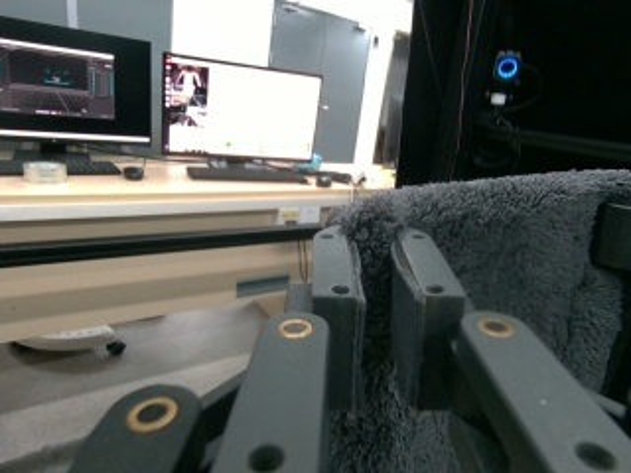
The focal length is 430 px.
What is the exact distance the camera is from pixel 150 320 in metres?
1.95

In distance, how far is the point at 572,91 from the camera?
1180mm

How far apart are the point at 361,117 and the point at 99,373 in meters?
4.22

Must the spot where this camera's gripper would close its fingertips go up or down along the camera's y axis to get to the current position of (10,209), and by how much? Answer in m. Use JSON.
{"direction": "up", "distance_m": 0.072}

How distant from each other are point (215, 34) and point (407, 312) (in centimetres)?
428.0

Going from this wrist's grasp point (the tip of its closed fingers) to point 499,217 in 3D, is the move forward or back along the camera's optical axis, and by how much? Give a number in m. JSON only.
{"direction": "forward", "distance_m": 0.038}

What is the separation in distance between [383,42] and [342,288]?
5406 millimetres

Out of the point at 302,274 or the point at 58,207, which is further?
the point at 302,274

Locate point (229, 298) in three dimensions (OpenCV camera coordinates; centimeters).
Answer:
(-30.2, 22.0, 152.0)

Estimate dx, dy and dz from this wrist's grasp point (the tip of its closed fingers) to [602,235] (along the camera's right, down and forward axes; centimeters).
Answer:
(10.0, -0.8, 5.1)

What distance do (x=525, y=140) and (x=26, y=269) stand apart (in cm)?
146.3

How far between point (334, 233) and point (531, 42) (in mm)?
1438

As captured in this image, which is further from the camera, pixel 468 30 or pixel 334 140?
pixel 334 140

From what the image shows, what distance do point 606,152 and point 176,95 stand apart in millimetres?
1353

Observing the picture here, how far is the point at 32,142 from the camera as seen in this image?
140.9cm

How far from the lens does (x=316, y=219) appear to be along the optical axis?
155.3cm

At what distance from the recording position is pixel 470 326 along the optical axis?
0.07 m

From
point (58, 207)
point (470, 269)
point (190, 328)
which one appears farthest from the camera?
point (190, 328)

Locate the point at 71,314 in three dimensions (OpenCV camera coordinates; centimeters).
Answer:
(-70.6, 22.6, 125.0)

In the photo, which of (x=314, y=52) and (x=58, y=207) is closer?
(x=58, y=207)

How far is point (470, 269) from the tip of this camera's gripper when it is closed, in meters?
0.05

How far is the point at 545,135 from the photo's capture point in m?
1.23

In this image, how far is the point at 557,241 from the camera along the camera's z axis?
0.16 m

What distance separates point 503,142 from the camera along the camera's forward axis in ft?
4.40

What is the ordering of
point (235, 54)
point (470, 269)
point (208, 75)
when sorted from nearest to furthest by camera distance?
point (470, 269) → point (208, 75) → point (235, 54)

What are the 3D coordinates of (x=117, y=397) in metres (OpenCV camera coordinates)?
(-0.676, 0.549, 1.467)

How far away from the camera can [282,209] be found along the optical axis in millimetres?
1466
